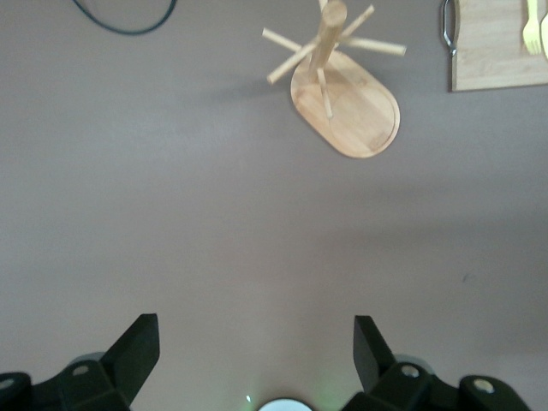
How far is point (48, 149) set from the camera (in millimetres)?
650

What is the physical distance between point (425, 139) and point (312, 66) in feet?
0.878

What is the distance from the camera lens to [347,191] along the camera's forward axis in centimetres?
63.9

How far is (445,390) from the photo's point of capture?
4.05 inches

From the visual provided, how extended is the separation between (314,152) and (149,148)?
31.9 centimetres

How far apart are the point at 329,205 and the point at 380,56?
284mm

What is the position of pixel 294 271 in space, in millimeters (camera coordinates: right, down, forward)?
(35, 127, 672)

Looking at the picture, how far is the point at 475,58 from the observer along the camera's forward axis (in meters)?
0.573

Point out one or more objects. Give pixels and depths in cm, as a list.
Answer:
- mug tree (342, 93): 60.0 cm

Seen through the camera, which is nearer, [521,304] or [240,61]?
[240,61]

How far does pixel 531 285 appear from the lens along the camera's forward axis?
65.5 cm

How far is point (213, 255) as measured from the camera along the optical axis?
2.208ft

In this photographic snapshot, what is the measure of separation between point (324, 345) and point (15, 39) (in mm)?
848

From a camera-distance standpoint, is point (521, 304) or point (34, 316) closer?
point (521, 304)

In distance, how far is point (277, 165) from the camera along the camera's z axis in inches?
25.07

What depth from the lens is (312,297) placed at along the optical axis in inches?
26.77

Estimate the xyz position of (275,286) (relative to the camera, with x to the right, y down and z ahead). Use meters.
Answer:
(-0.003, 0.158, 0.679)

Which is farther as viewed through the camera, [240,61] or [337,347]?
[337,347]
